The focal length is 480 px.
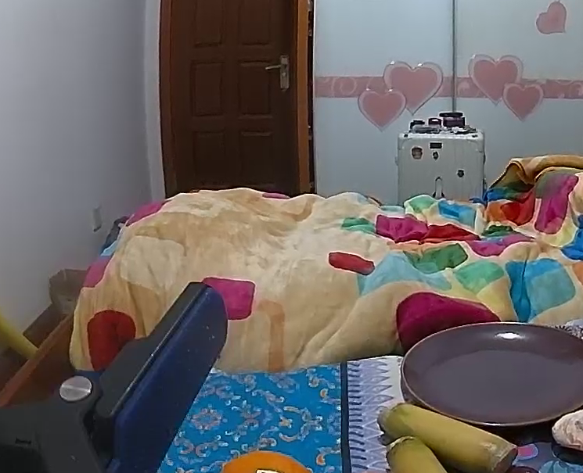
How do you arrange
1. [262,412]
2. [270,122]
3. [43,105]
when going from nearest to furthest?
[262,412], [43,105], [270,122]

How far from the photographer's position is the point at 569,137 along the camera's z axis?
2.093 metres

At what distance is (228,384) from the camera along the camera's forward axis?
1.577 ft

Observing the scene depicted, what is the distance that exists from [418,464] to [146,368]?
0.273 m

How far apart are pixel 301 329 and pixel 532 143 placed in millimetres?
1938

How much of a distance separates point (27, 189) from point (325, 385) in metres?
1.529

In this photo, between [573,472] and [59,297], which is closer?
[573,472]

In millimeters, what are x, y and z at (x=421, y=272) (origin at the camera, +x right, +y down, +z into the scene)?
(222, 65, 814)

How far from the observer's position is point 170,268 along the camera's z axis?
824mm

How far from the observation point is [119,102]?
7.904 ft

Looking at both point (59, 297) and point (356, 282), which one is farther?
point (59, 297)

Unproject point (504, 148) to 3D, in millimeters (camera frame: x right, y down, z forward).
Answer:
(1028, -416, 2147)

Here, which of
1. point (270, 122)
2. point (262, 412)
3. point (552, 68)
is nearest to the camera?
point (262, 412)

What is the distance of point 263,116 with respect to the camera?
2777 millimetres

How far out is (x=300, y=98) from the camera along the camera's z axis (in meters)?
2.146

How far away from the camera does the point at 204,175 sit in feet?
9.565

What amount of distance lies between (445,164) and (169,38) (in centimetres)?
185.2

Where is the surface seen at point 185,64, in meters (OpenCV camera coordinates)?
(-0.682, -0.989, 2.738)

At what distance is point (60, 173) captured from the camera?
183.5cm

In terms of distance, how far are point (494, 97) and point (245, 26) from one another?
58.71 inches

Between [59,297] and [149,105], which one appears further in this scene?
[149,105]

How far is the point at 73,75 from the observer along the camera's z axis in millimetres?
1880

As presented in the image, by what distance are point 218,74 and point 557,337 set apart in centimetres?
262.0
